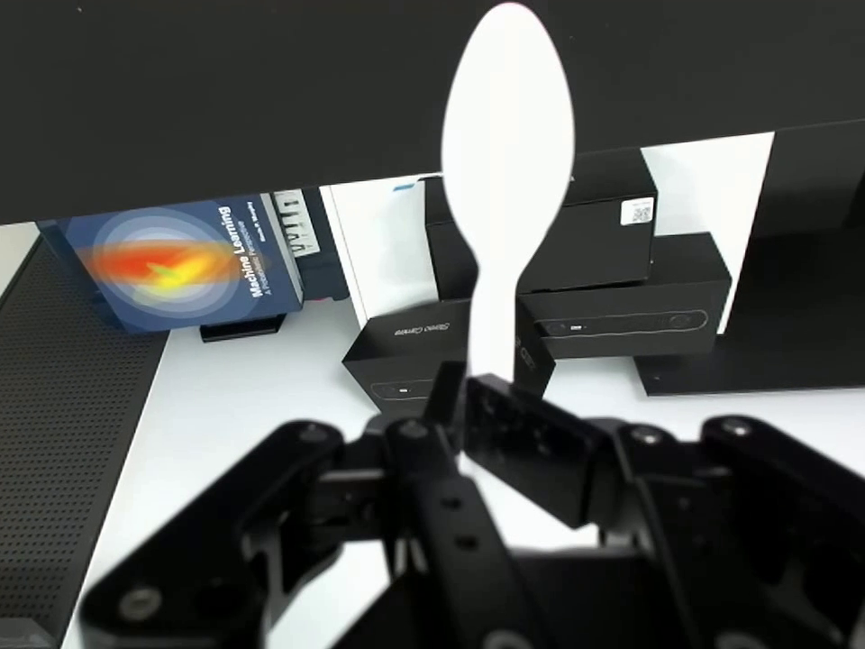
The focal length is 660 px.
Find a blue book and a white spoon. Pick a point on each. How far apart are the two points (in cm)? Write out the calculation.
Blue book: at (187, 264), depth ~ 78.8 cm
White spoon: at (508, 127), depth ~ 18.6 cm
Offset across the image ~ 23.8 cm
Depth offset = 78.8 - 18.6 = 60.2 cm
Straight-line distance = sqrt(offset across the image**2 + depth offset**2) = sqrt(23.8**2 + 60.2**2) = 64.7 cm
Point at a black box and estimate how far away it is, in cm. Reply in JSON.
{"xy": [652, 318], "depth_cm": 66.8}
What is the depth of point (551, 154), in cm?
18.7
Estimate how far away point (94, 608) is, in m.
0.08
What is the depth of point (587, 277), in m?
0.65
